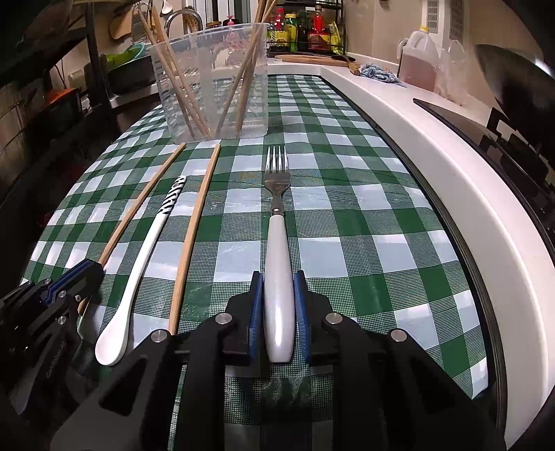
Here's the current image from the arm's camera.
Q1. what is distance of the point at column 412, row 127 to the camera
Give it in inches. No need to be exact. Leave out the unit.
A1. 7

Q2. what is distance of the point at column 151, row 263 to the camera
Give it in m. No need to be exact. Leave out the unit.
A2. 0.14

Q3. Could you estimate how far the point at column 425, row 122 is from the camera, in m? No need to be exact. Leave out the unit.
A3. 0.20

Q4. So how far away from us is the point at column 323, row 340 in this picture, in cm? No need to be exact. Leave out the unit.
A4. 7

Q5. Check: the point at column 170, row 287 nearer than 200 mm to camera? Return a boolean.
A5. true

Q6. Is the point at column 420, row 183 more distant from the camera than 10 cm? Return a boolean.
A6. true

